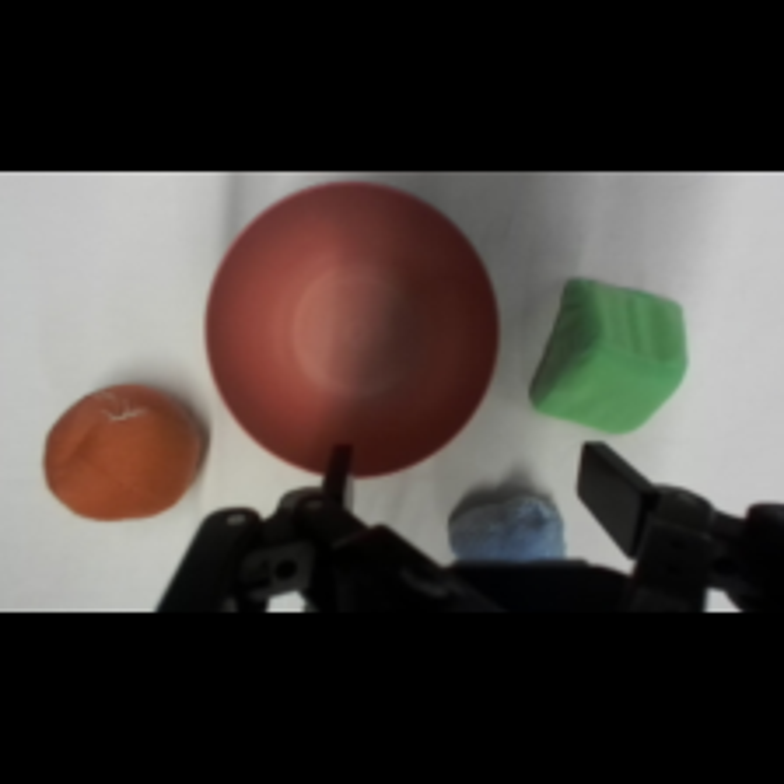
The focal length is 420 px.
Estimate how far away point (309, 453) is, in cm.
27.3
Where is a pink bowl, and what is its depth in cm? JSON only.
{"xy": [362, 316], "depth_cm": 30.6}
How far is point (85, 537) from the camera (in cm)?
33.7
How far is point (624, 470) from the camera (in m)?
0.126
